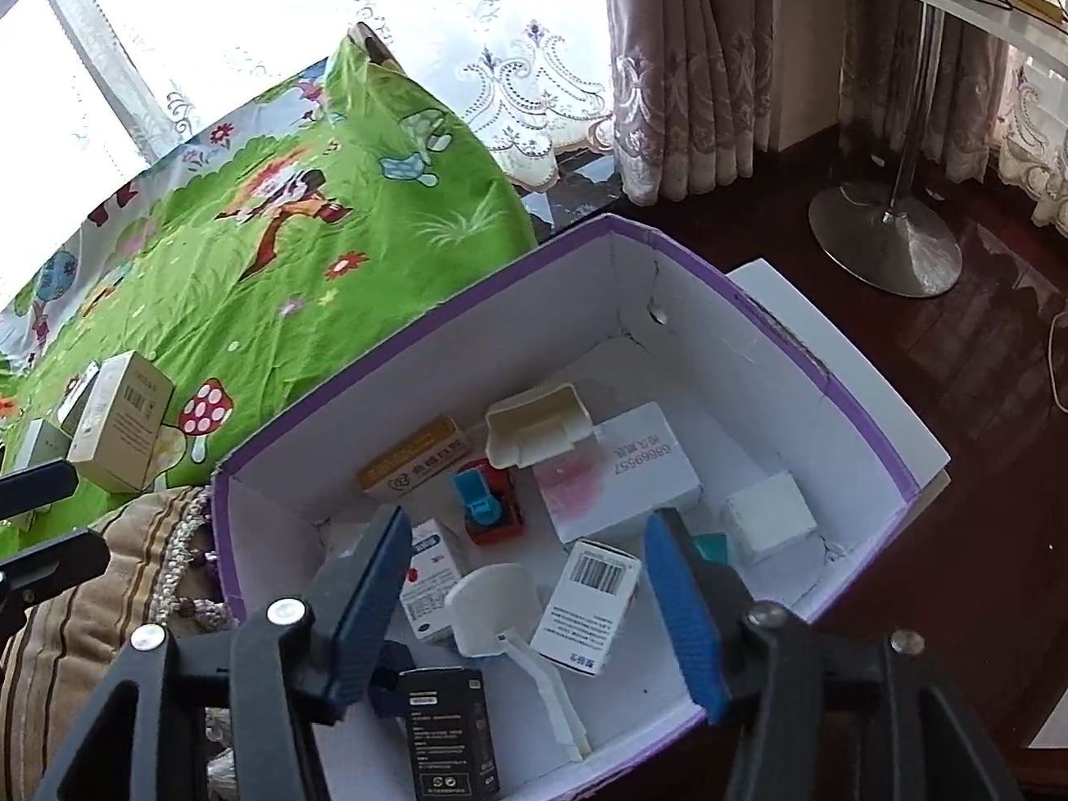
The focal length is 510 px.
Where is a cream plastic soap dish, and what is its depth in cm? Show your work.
Pixel: (534, 426)
Opposite edges: (486, 443), (585, 407)
Span in pixels = sqrt((585 - 486)^2 + (443 - 407)^2) = 105 px
Actual span ≈ 6.5 cm
Depth = focal length * actual span / span in pixels = 510 * 6.5 / 105 = 31.6 cm
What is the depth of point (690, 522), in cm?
29.6
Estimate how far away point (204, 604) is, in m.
0.200
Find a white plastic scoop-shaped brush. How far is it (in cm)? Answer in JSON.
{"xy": [492, 610], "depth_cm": 25.8}
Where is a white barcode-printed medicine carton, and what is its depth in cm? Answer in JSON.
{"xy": [587, 607], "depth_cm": 24.7}
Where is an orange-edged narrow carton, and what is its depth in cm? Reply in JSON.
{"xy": [411, 471], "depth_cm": 33.8}
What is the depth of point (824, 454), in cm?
23.0
